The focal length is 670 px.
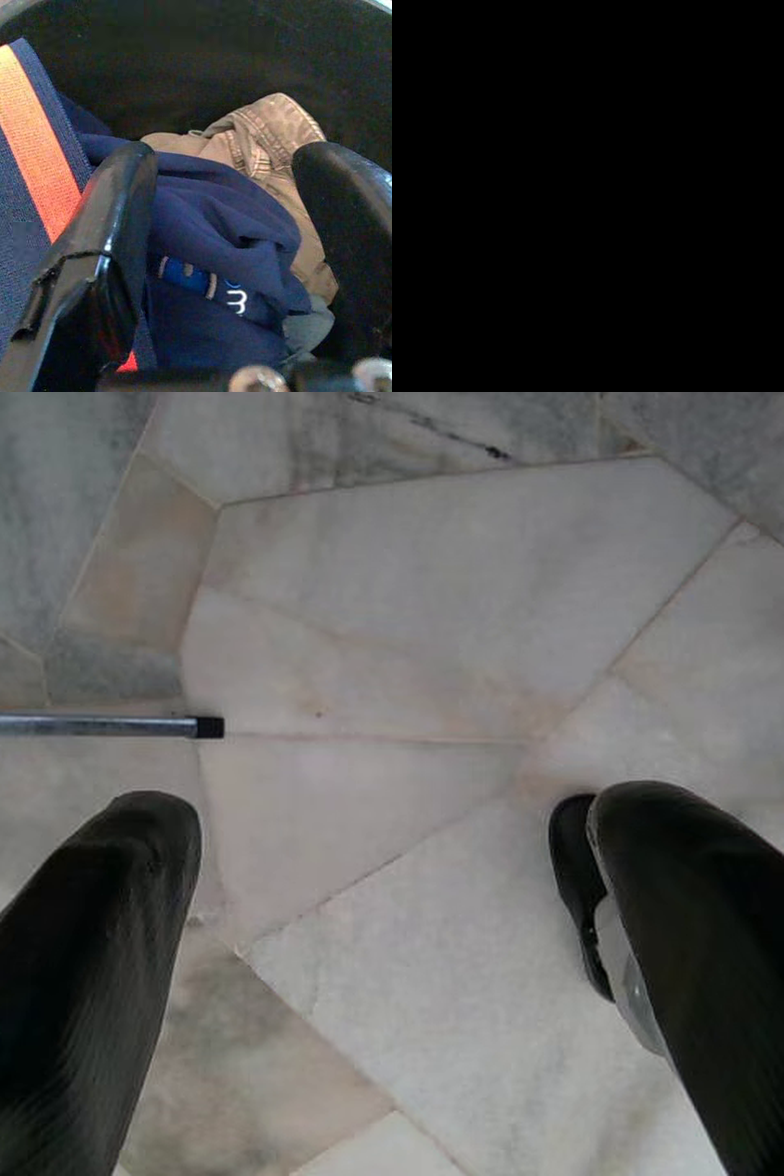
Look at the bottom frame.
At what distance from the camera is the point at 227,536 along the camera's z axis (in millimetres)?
670

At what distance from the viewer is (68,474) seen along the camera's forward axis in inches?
27.22

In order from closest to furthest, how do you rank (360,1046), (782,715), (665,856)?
1. (665,856)
2. (782,715)
3. (360,1046)

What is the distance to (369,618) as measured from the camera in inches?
25.71

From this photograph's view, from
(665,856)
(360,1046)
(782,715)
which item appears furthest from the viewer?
(360,1046)

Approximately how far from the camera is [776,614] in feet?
1.96

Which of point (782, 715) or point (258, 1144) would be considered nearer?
point (782, 715)

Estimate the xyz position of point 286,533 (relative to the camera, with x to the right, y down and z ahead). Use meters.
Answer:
(-0.107, -0.253, 0.659)

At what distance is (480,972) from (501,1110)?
14.3 centimetres

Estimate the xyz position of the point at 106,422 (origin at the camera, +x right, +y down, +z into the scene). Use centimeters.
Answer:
(-30.1, -38.2, 67.7)

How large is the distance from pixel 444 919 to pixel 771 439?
52.1cm

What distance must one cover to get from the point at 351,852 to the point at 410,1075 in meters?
0.24

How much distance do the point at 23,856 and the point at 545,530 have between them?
670 millimetres

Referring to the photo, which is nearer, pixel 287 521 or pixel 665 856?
pixel 665 856

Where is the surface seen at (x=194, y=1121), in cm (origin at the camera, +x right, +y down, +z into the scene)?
(-22.3, 38.2, 73.5)

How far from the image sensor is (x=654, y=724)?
0.62m

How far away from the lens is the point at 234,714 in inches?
26.98

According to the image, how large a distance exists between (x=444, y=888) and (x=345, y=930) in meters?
0.11

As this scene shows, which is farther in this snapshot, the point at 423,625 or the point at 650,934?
the point at 423,625

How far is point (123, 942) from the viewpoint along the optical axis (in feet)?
0.22

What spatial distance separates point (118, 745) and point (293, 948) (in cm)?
29.2

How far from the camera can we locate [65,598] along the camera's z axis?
0.71 metres

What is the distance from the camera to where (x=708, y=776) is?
24.24 inches
